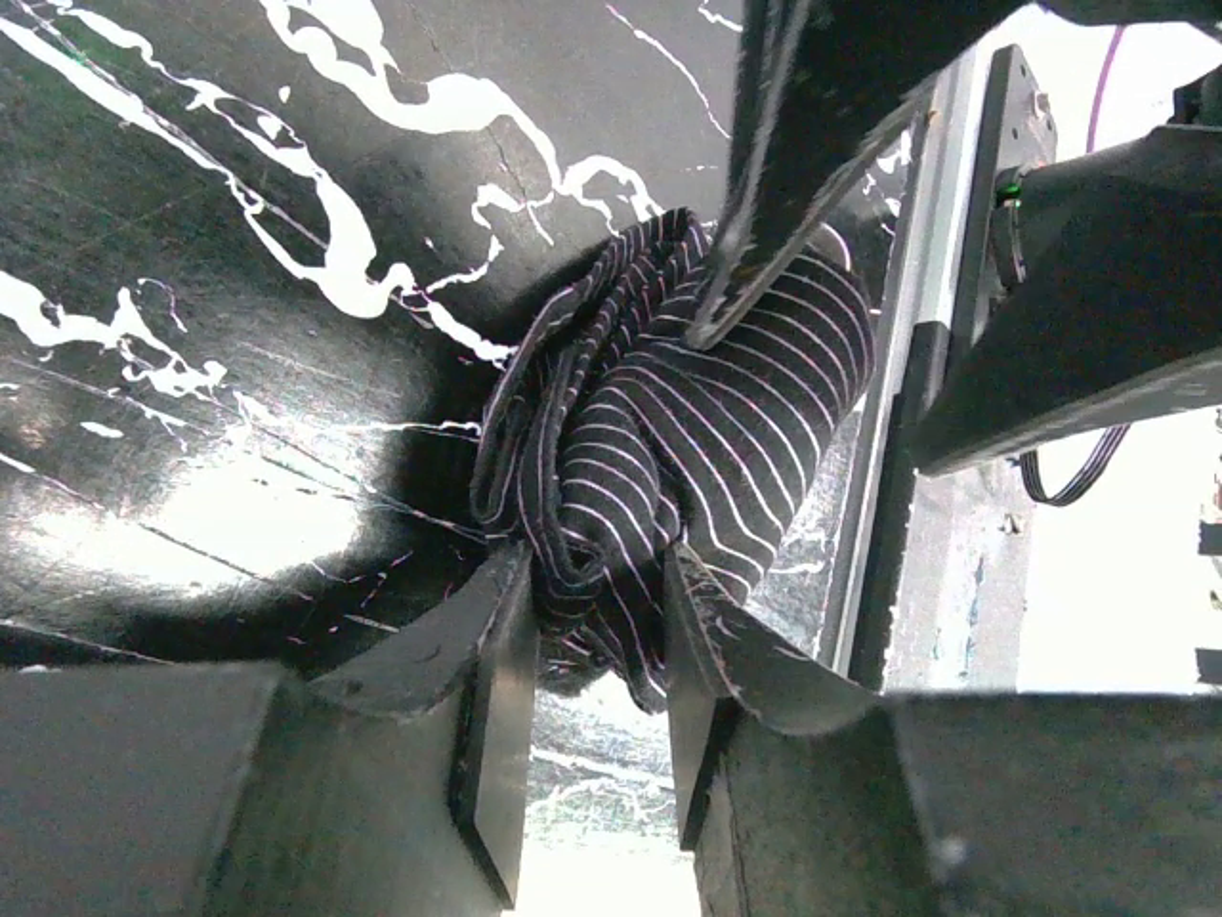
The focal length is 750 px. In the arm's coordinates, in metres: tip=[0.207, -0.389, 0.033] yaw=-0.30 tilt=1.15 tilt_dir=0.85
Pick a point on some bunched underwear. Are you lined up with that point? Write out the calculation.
Bunched underwear: at (716, 411)
Where the gripper would land if lowered straight down: (604, 562)
Offset right in the image ≈ 0.016 m
Offset up in the image ≈ 0.031 m
Image right, in the arm's axes = (cos(yaw), sin(yaw)) = (cos(-0.30), sin(-0.30)) = (0.955, -0.296)
Image up, in the arm's axes = (-sin(yaw), cos(yaw)) = (0.296, 0.955)
Move = offset right × image right + offset up × image up = 0.016 × (0.955, -0.296) + 0.031 × (0.296, 0.955) = (0.024, 0.025) m
Target = tip + move = (0.207, -0.389) + (0.024, 0.025) = (0.231, -0.364) m
Length of the move = √(0.024² + 0.025²) = 0.035 m
Lined up (within 0.02 m)? 0.035 ≥ 0.02, so no
